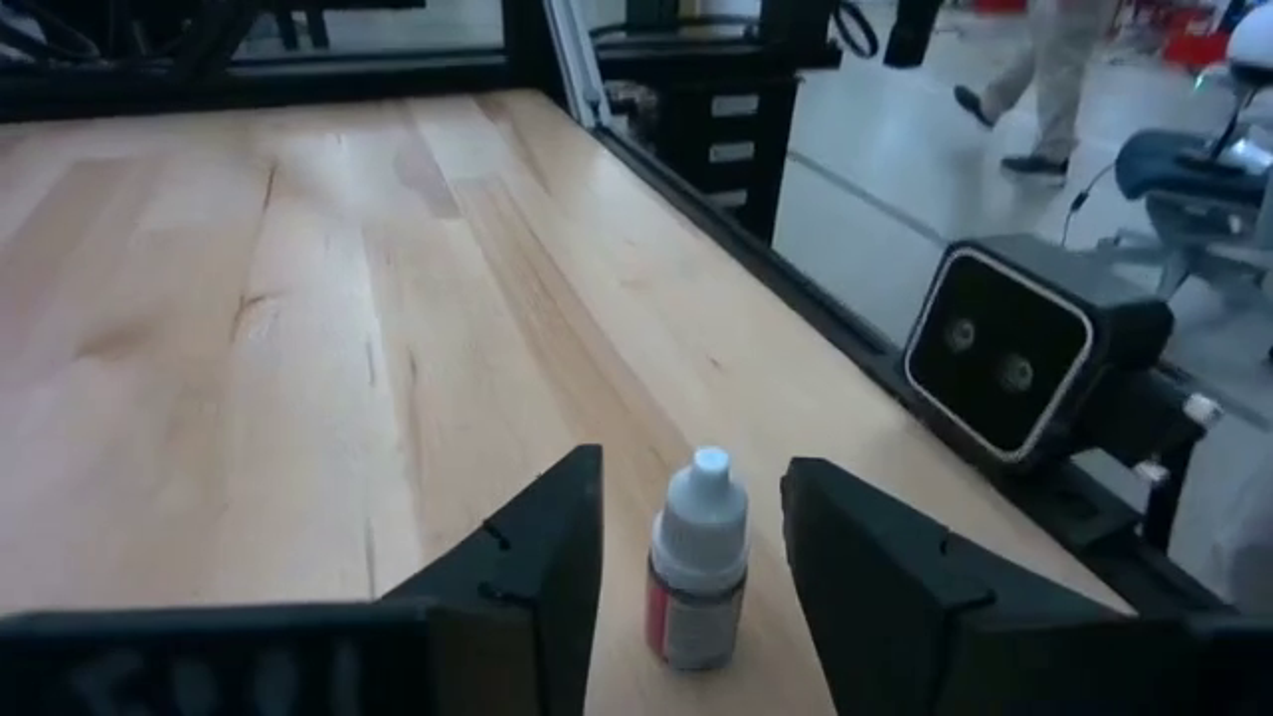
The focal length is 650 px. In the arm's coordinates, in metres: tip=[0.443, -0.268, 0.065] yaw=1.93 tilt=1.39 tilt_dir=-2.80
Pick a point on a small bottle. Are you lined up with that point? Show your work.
Small bottle: at (701, 520)
Spot straight below the gripper: (701, 476)
Gap right in the image ≈ -0.001 m
Gap up in the image ≈ -0.007 m
Image right, in the arm's axes = (cos(yaw), sin(yaw)) = (cos(1.93), sin(1.93)) = (-0.352, 0.936)
Image up, in the arm's axes = (-sin(yaw), cos(yaw)) = (-0.936, -0.352)
Move = gap right × image right + gap up × image up = -0.001 × (-0.352, 0.936) + (-0.007) × (-0.936, -0.352) = (0.007, 0.002) m
Goal = tip + move = (0.443, -0.268) + (0.007, 0.002) = (0.450, -0.266) m
Distance to move = √(0.007² + 0.002²) = 0.007 m
Lined up (within 0.02 m)? 0.007 < 0.02, so yes
